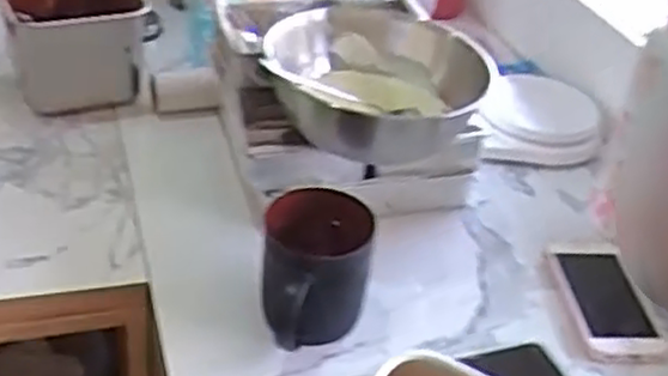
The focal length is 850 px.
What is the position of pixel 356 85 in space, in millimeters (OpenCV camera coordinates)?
(21, -95, 795)

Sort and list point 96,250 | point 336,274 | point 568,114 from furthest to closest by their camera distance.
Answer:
point 568,114 → point 96,250 → point 336,274

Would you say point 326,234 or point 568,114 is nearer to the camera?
point 326,234

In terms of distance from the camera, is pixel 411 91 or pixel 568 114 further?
pixel 568 114

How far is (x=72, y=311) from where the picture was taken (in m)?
0.69

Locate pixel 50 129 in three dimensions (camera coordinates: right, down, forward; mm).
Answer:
(-284, -58, 857)

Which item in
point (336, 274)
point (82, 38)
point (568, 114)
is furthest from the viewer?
point (568, 114)

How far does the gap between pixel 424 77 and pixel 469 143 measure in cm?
7.2

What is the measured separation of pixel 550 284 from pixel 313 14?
0.32 metres

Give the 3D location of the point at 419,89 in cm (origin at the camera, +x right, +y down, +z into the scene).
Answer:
(7.6, -8.8, 75.9)

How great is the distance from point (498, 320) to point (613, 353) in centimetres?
9.2

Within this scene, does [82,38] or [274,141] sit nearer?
[274,141]

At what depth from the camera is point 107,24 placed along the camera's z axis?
0.83 metres

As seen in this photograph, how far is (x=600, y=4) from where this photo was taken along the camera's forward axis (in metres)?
1.45

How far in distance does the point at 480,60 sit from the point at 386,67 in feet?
0.34

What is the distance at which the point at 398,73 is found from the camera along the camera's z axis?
2.580 feet

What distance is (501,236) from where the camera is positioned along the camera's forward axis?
782 mm

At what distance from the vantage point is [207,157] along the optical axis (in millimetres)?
911

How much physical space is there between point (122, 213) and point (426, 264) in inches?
10.78

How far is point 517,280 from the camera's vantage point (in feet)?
2.44

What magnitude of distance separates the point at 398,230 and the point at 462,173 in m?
0.08

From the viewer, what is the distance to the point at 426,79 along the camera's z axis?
0.75 metres

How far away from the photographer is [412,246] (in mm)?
770
